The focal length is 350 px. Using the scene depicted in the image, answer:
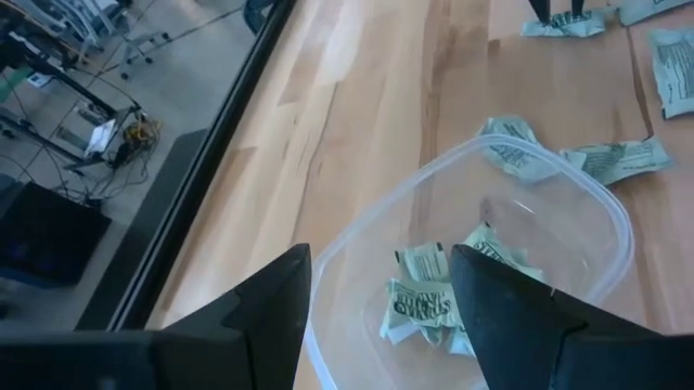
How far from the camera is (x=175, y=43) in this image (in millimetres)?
3399

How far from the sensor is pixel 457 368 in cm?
17.2

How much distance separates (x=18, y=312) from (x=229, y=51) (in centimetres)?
227.3

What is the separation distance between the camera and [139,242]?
198.9 cm

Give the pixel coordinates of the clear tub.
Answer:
[529, 222]

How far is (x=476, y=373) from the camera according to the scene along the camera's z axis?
167 millimetres

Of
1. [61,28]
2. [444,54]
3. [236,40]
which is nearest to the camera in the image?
[444,54]

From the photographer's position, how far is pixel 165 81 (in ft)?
10.04

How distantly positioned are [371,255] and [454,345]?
7.9 centimetres

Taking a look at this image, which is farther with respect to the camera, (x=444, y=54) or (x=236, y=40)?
(x=236, y=40)

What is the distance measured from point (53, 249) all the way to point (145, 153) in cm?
86.7

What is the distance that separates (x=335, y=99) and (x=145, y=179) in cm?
242.5

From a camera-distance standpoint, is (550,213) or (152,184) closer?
(550,213)

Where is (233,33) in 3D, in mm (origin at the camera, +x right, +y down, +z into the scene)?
(-962, -1372, 2891)

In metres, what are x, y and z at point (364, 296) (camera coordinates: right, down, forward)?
(0.009, 0.061, 0.218)

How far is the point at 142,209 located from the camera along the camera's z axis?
2163 millimetres

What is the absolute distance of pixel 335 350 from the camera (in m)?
0.21

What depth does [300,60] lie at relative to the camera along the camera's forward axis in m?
0.41
